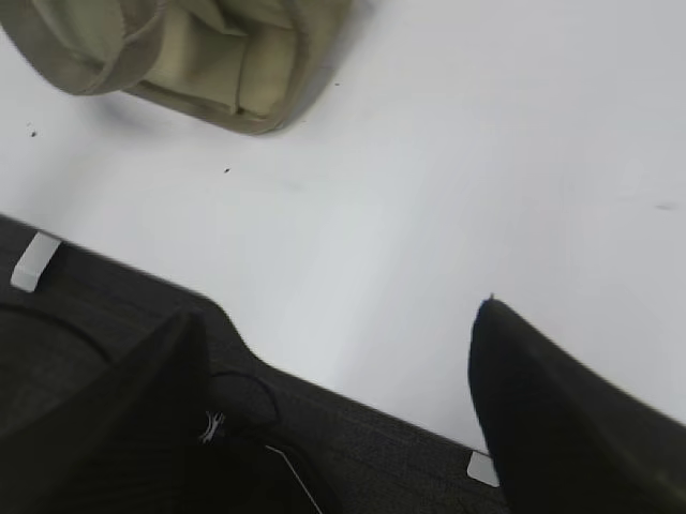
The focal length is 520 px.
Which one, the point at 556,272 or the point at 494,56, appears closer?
the point at 556,272

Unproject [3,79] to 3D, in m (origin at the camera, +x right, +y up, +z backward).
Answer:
(-0.263, 0.122, -0.408)

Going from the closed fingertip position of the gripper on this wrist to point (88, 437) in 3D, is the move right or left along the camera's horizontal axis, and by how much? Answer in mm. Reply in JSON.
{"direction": "left", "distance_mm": 34}

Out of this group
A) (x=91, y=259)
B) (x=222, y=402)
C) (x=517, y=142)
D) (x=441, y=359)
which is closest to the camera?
(x=441, y=359)

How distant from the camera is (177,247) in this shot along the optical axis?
35.3cm

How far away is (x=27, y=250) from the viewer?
1.144m

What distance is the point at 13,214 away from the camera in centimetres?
36.7

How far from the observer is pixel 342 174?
36.7cm

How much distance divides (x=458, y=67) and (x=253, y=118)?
6.17 inches

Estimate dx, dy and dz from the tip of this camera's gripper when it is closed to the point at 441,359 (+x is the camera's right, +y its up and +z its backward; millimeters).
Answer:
(59, -49, -199)

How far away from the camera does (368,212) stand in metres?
0.356

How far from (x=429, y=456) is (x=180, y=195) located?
78.0cm

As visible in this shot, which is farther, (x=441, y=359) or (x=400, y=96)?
(x=400, y=96)

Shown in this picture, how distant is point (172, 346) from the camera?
98 mm

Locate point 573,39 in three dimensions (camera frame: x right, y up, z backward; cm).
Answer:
(17.2, 14.9, -39.9)

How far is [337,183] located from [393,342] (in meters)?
0.116

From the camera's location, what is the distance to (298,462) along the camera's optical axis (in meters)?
0.965

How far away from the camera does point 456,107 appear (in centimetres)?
38.3

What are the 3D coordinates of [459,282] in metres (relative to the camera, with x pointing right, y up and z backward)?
(0.073, -0.029, -0.336)

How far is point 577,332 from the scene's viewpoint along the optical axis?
32.2 centimetres

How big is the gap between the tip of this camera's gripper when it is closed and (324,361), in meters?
0.208

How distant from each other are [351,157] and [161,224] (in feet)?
0.454

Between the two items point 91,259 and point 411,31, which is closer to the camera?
point 411,31

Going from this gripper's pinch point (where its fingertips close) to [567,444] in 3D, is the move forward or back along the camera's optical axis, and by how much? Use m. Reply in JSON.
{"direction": "back", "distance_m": 0.046}

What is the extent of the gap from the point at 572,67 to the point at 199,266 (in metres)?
0.303

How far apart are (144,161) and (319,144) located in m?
0.126

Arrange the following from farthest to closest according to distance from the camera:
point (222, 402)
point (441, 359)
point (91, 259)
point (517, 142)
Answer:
point (91, 259) > point (222, 402) > point (517, 142) > point (441, 359)
